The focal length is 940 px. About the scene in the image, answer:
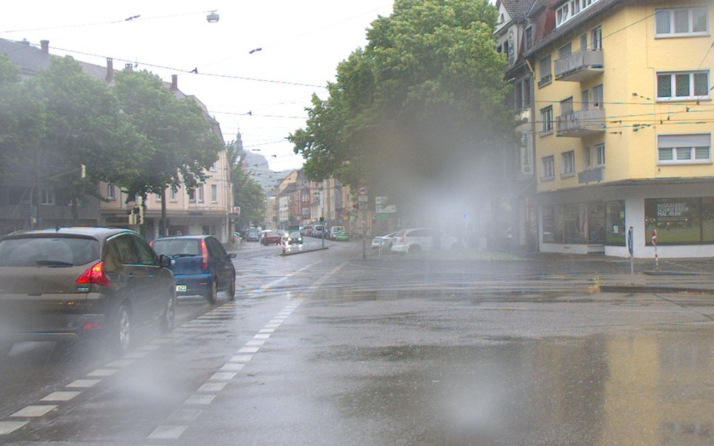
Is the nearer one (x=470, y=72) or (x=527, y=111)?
(x=470, y=72)

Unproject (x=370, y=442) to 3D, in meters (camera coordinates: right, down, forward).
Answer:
(0.11, 1.58, 7.08)

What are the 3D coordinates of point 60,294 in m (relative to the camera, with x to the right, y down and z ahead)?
(-3.45, 0.80, 11.12)

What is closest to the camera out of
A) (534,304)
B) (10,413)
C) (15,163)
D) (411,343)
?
(10,413)

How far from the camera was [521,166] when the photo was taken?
56989mm

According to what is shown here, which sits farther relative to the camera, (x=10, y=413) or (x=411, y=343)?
(x=411, y=343)

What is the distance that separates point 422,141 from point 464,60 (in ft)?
16.3

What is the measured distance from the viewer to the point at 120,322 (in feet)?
39.0

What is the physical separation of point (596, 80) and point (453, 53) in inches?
284

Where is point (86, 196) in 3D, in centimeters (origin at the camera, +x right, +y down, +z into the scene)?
(-2065, -189, 7288)

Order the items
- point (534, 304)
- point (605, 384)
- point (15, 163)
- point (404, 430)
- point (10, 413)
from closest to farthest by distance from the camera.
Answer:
1. point (404, 430)
2. point (605, 384)
3. point (10, 413)
4. point (534, 304)
5. point (15, 163)

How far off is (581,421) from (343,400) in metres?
2.28

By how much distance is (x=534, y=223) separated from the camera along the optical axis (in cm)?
6407

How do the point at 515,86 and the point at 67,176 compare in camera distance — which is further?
the point at 67,176

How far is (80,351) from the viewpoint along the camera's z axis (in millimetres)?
10948

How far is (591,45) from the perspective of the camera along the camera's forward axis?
4734 cm

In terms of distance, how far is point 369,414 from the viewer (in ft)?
26.7

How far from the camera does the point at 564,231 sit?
52.0 m

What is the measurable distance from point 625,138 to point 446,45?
10.5 meters

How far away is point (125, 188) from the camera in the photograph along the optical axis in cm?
7373

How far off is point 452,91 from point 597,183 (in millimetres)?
9294

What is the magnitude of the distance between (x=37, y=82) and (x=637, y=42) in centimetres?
4678

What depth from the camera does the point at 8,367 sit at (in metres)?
11.0
